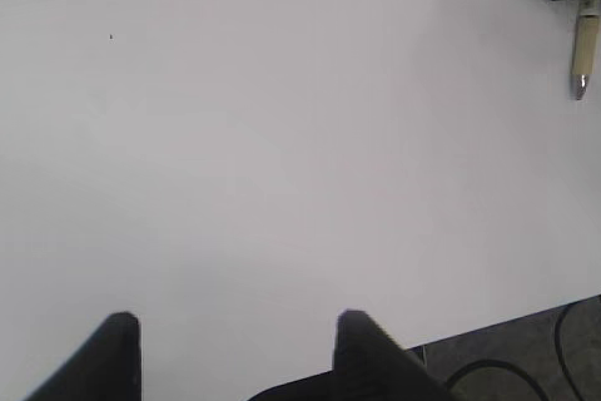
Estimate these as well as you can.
Input: How far must I push the gripper forward so the fingertips line up with the pen?
(A) 2.333m
(B) 0.321m
(C) 1.204m
(D) 0.621m
Output: B
Input: The pen on the left side of the tool?
(A) No
(B) Yes
Output: A
Input: In the tool frame, what's the up-or-down component of the offset to the pen from the tool axis?
(A) 0.024m up
(B) 0.024m down
Output: A
